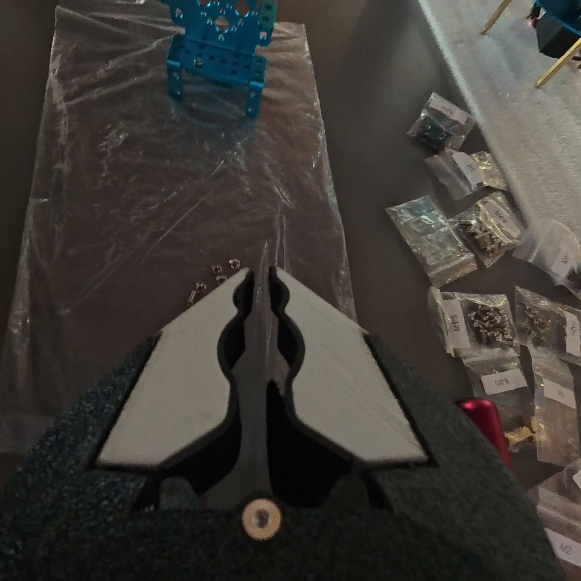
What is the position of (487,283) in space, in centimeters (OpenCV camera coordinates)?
(12.5, -0.3, 22.8)

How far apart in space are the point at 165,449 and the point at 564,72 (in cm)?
45.0

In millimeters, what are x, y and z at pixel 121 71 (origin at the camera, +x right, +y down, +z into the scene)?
(-112, -142, 217)

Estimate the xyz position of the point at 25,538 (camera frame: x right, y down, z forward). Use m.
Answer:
(-0.042, 0.039, 0.048)

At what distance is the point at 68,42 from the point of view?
0.215m

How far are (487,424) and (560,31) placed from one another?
0.327m

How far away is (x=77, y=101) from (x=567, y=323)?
13.25 inches

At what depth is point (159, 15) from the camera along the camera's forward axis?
9.61 inches

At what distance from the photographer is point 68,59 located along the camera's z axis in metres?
0.210

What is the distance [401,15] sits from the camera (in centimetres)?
32.0

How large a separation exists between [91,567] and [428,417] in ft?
0.214

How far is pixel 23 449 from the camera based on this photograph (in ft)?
0.423

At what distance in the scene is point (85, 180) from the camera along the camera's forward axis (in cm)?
18.2

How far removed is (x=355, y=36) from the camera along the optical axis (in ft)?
0.960

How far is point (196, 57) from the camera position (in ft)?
0.666

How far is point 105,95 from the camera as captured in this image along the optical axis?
0.207 metres
